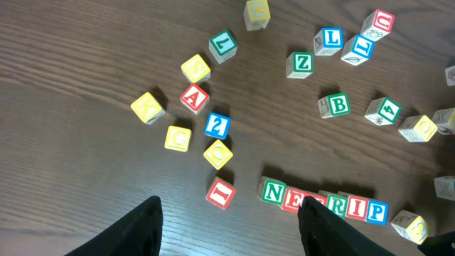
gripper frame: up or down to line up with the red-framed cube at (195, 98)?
down
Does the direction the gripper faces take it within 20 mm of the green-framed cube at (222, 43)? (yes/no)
no
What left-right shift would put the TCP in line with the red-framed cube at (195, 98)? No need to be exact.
45 mm left
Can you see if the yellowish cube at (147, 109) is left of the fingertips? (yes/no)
yes
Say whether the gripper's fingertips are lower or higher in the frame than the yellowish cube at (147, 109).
lower
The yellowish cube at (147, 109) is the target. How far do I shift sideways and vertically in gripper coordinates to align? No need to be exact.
107 mm left, then 38 mm down
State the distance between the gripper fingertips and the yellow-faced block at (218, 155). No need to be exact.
212 mm
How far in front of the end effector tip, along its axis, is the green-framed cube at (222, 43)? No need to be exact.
267 mm
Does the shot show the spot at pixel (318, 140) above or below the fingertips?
above
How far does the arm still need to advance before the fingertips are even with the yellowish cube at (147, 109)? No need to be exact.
211 mm
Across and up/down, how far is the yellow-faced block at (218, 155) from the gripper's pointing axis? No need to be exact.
14 mm left, then 95 mm down
